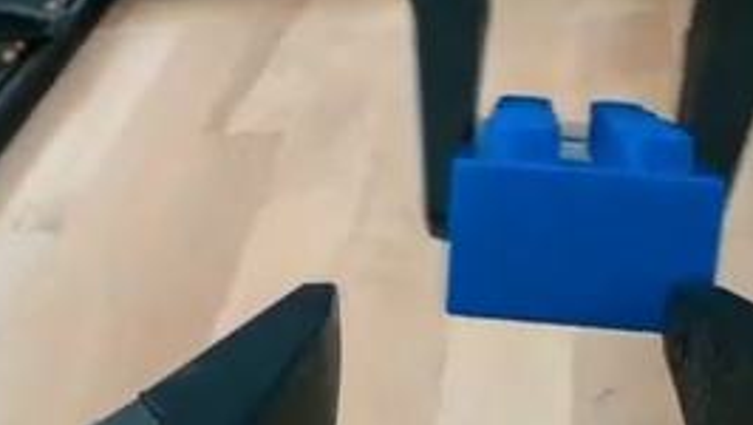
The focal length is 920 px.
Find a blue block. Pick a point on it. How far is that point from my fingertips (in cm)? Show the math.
Where the fingertips would meet: at (508, 338), depth ≈ 11.0 cm
Blue block: at (581, 228), depth ≈ 11.3 cm
Ahead = object depth - fingertip depth = 11.3 - 11.0 = 0.3 cm
Right of the fingertips ≈ 0.9 cm
Down from the fingertips ≈ -1.3 cm
Total distance = sqrt(ahead^2 + right^2 + down^2) = sqrt(0.3^2 + 0.9^2 + (-1.3)^2) = 1.6 cm
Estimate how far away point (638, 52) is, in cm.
45.6
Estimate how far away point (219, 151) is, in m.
0.451
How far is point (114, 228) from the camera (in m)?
0.418
